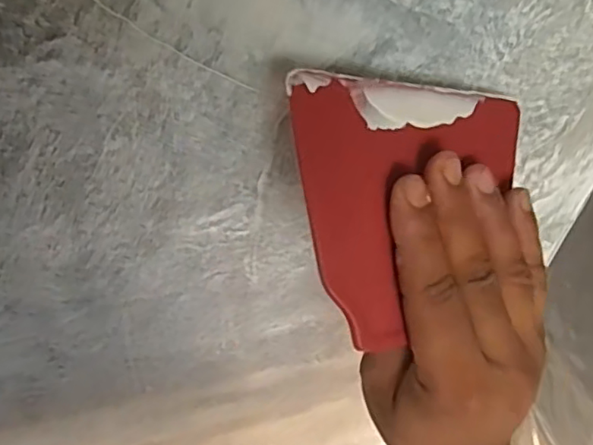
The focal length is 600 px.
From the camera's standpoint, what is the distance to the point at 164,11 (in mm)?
212

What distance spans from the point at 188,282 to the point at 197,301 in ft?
0.057

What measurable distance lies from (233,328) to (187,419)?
0.329ft

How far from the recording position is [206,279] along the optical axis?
32.0 centimetres

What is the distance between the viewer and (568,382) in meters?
0.674

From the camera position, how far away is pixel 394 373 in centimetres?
25.8

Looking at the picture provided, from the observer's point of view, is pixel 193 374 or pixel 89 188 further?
pixel 193 374

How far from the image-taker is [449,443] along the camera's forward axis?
0.249 metres

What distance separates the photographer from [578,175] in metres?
0.359

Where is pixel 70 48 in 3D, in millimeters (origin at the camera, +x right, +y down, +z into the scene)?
(-80, -61, 211)

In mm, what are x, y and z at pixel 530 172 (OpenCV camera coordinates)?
(133, -28, 342)

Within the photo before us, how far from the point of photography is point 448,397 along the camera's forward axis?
0.769ft

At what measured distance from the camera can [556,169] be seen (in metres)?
0.348

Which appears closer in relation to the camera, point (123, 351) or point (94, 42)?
point (94, 42)

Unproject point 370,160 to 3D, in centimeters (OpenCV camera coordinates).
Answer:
(2.9, -2.4, 23.6)

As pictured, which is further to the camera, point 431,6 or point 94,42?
point 431,6

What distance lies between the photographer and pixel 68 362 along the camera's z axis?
1.086 ft

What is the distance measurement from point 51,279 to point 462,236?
18.8cm

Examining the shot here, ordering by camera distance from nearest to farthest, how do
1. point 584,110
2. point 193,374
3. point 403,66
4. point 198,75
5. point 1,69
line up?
point 1,69 < point 198,75 < point 403,66 < point 584,110 < point 193,374

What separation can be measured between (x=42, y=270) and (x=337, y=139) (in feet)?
0.497

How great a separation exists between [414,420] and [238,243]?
0.122 m

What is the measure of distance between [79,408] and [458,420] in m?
0.240

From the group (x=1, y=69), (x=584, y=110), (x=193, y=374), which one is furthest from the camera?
(x=193, y=374)
